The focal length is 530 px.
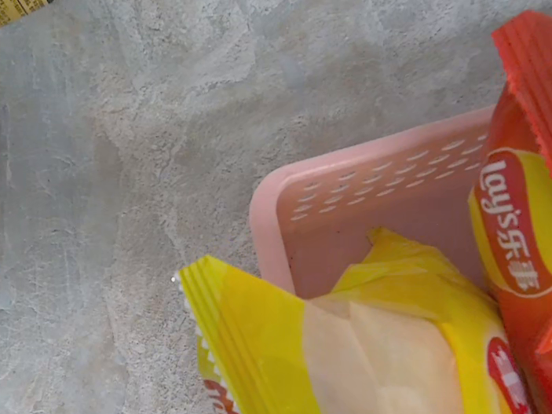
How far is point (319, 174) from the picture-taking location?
0.745 feet

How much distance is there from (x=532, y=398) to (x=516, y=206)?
5.5 cm

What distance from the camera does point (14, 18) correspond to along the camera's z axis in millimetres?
305

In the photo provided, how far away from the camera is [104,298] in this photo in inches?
11.18

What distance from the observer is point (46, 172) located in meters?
0.296

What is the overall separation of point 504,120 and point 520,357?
0.066m

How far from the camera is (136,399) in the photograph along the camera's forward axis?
27.4 cm

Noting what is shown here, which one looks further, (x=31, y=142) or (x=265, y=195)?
(x=31, y=142)

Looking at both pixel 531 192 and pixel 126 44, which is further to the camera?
pixel 126 44

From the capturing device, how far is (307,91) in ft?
1.047

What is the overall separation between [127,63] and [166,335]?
14.9cm

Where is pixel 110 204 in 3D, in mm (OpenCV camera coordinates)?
(-97, 0, 296)

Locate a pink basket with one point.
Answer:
(369, 179)

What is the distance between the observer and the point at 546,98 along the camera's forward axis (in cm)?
16.6

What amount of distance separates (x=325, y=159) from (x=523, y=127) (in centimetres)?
7.3

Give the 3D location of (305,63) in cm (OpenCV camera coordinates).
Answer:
(1.2, -7.1, 32.2)

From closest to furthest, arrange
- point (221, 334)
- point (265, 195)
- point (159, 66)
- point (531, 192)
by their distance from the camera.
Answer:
point (221, 334) → point (531, 192) → point (265, 195) → point (159, 66)

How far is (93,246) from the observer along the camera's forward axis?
290 mm
